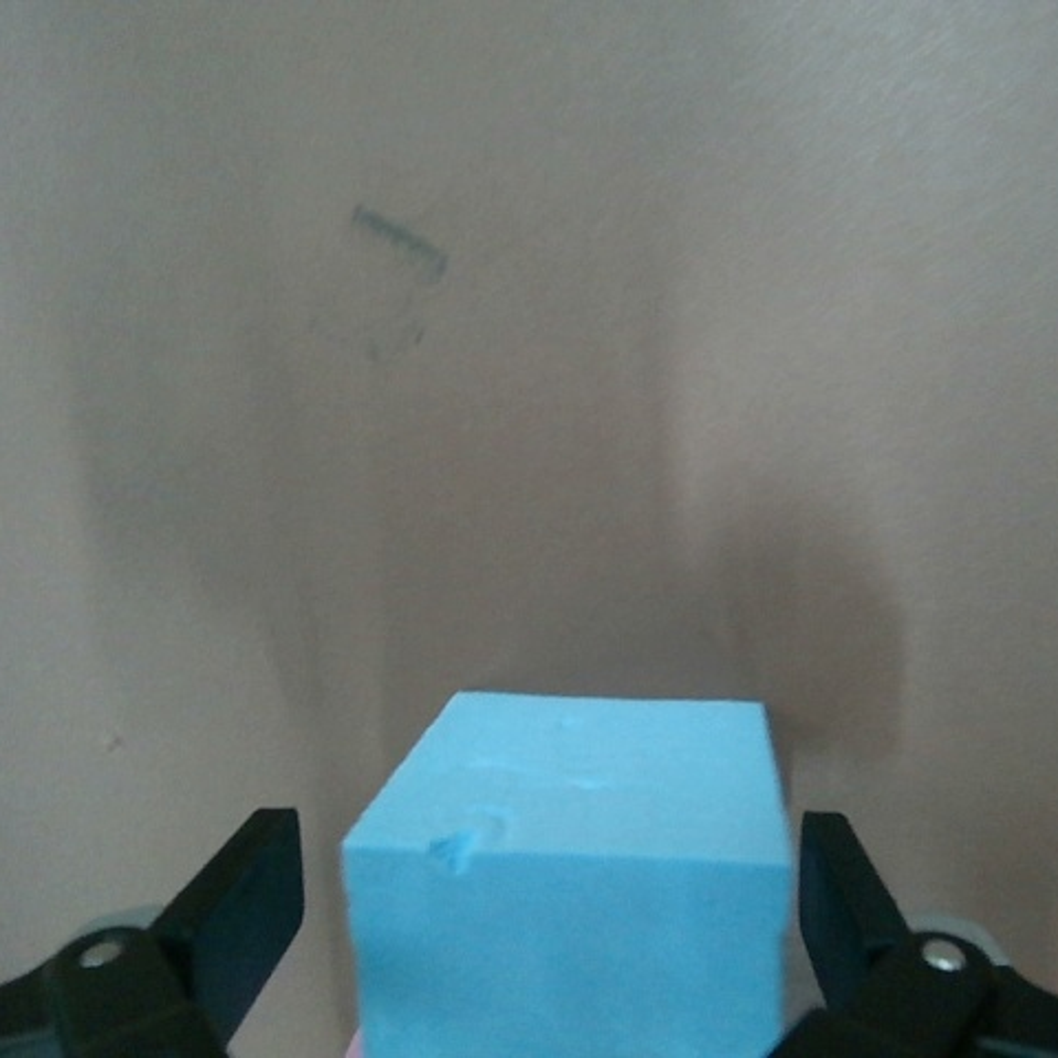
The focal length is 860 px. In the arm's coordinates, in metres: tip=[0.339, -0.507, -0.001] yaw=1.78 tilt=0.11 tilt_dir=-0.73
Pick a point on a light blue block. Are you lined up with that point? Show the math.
Light blue block: pixel (571, 871)
Going straight down, the gripper lands at: (557, 837)
Offset right in the image ~ 0.011 m
Offset up in the image ~ 0.028 m (measured parallel to the ground, though from here the point appears below the landing spot)
Image right, in the arm's axes = (cos(yaw), sin(yaw)) = (cos(1.78), sin(1.78)) = (-0.208, 0.978)
Image up, in the arm's axes = (-sin(yaw), cos(yaw)) = (-0.978, -0.208)
Move = offset right * image right + offset up * image up = 0.011 * (-0.208, 0.978) + 0.028 * (-0.978, -0.208) = (-0.030, 0.005) m
Goal = tip + move = (0.339, -0.507) + (-0.030, 0.005) = (0.309, -0.502) m
Length of the move = sqrt((-0.030)**2 + 0.005**2) = 0.030 m
Lined up (within 0.02 m)? 0.030 >= 0.02, so no
